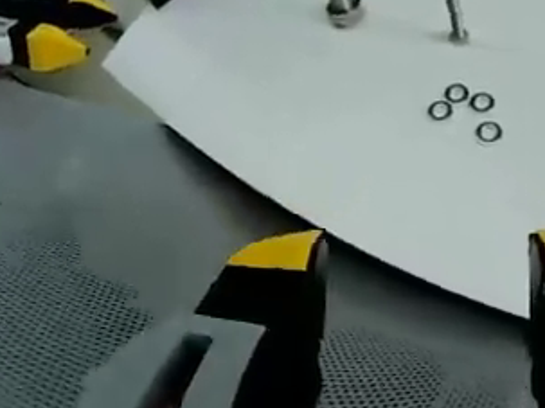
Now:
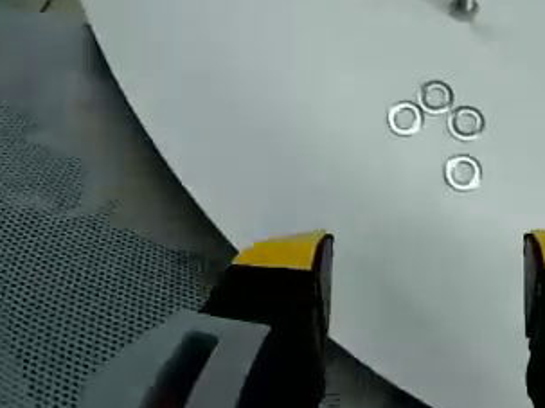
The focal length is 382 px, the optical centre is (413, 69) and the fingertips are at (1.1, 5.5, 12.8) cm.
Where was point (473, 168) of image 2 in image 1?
[495, 129]
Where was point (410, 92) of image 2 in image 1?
[438, 95]
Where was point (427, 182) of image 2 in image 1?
[463, 144]
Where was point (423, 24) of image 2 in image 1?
[435, 53]
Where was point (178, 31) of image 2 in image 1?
[252, 104]
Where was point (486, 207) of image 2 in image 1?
[511, 153]
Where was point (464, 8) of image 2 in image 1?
[459, 36]
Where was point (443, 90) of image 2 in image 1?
[460, 89]
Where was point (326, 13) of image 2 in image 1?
[365, 64]
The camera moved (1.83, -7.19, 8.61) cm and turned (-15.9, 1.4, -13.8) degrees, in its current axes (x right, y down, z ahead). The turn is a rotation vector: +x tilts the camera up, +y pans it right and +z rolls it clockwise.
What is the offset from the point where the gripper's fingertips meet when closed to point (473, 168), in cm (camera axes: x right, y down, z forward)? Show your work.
In image 1: (495, 129)
Lens distortion: small
Without the rotation = (495, 129) rotated by (15.9, -1.4, 13.8) degrees = (481, 40)
Parallax in y = 40 - 168 = -128 px
Pixels from centre = 40 - 69 = -29 px
Depth = (focal length * move down - pixels from centre * move ahead) / parallax = (382 * (-7.19) - (-29) * 8.61) / (-128) = (-2746.58 - (-249.69)) / (-128) = -2496.89 / (-128) = 19.5 cm
Right of the camera: about 3.2 cm
Down from the camera: about 5.2 cm
From the fingertips = (right, down, depth) - fingertips = (3.2, 5.2, 19.5) - (1.1, 5.5, 12.8) = (2.1, -0.3, 6.7) cm
Would the fingertips close on that exact spot? no
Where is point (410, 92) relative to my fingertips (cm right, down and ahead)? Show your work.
In image 1: (438, 95)
Lens distortion: small
Without the rotation = (438, 95) rotated by (15.9, -1.4, 13.8) degrees = (435, -7)
Parallax in y = -7 - 92 = -99 px
Pixels from centre = -7 - 69 = -76 px
Depth = (focal length * move down - pixels from centre * move ahead) / parallax = (382 * (-7.19) - (-76) * 8.61) / (-99) = (-2746.58 - (-654.36)) / (-99) = -2092.22 / (-99) = 21.1 cm
Right of the camera = (x - centre x) * depth / focal length = (410 - 413) * 21.1 / 382 = -0.2 cm
Down from the camera = (y - centre y) * depth / focal length = (92 - 69) * 21.1 / 382 = 1.3 cm
From the fingertips = (right, down, depth) - fingertips = (-0.2, 1.3, 21.1) - (1.1, 5.5, 12.8) = (-1.3, -4.2, 8.3) cm
Would the fingertips close on that exact spot? no
